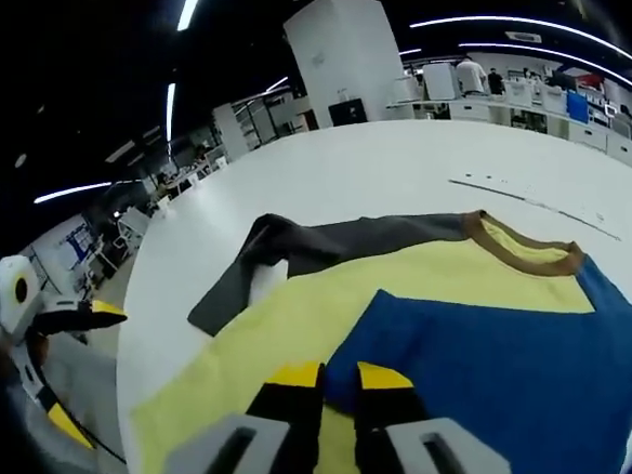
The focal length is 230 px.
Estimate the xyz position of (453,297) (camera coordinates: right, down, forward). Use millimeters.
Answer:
(98, 41, 137)

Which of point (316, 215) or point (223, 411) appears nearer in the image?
point (223, 411)

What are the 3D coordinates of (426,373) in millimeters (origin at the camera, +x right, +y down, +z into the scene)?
(62, 77, 101)

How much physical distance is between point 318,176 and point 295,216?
16.3cm

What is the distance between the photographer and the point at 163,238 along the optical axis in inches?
23.21

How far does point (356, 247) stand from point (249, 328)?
0.13 metres

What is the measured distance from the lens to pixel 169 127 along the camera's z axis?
432.7cm

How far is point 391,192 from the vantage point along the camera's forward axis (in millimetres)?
314

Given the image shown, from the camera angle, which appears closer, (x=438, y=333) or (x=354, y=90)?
(x=438, y=333)

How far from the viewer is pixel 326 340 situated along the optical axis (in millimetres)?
148

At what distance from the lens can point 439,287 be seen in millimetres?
149

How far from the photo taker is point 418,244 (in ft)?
0.66

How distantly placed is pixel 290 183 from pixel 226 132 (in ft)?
19.14

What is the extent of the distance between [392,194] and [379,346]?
236 mm

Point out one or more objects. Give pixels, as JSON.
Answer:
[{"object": "blue sleeve", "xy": [517, 374]}]

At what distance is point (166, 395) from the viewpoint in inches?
5.73

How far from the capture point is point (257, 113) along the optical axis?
16.825 feet

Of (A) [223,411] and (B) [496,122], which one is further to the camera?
(B) [496,122]
